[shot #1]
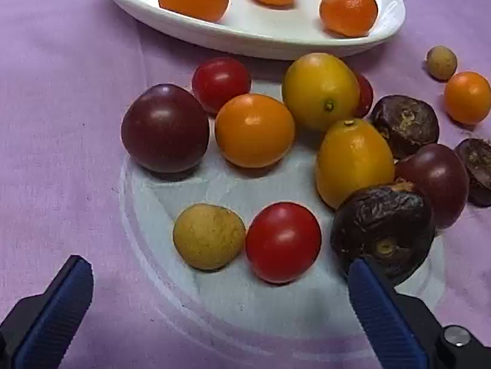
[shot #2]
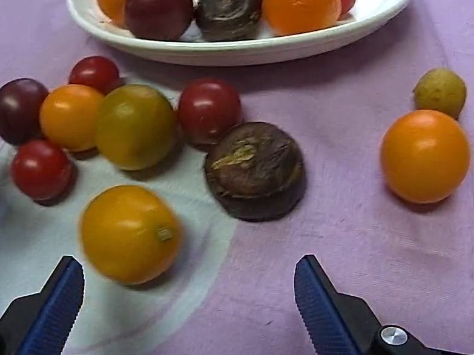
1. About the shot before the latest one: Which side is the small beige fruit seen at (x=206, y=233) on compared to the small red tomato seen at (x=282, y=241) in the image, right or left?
Left.
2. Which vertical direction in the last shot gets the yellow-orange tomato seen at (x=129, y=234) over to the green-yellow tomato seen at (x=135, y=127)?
Up.
